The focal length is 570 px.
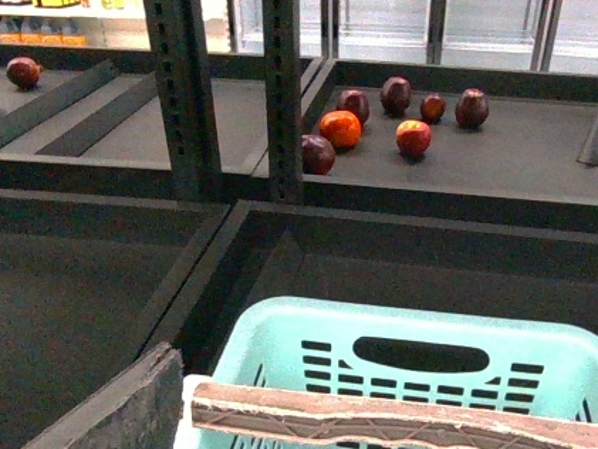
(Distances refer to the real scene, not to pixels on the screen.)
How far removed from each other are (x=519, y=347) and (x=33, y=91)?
151.3cm

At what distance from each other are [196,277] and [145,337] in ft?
0.377

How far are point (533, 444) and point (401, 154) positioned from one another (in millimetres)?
1024

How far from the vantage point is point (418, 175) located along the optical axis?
1.104 m

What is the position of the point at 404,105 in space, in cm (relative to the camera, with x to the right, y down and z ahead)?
(26.4, -29.7, 140.7)

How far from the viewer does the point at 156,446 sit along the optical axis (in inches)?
3.59

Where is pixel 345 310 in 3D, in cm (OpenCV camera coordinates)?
(3.9, 7.0, 45.9)

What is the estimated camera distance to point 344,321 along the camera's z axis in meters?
0.457

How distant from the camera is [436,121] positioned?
1.360 metres

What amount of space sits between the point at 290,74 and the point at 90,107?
0.924 meters

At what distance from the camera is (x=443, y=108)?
4.467 ft

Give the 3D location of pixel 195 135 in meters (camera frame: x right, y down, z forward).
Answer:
(-0.149, -0.129, 0.849)

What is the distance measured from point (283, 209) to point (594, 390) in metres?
0.531

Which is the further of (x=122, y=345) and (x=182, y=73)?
(x=182, y=73)

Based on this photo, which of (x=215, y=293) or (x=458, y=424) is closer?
(x=458, y=424)

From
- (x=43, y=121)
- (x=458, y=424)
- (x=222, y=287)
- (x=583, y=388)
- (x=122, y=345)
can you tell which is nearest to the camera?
(x=458, y=424)

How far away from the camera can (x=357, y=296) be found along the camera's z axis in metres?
0.771

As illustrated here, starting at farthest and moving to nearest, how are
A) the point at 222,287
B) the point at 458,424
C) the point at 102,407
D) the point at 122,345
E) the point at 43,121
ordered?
1. the point at 43,121
2. the point at 222,287
3. the point at 122,345
4. the point at 458,424
5. the point at 102,407

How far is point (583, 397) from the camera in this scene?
411 mm

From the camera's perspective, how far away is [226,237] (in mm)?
784

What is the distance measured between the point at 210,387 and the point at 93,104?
139.8 cm

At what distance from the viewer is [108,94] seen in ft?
5.203

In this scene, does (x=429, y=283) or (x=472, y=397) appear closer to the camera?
(x=472, y=397)
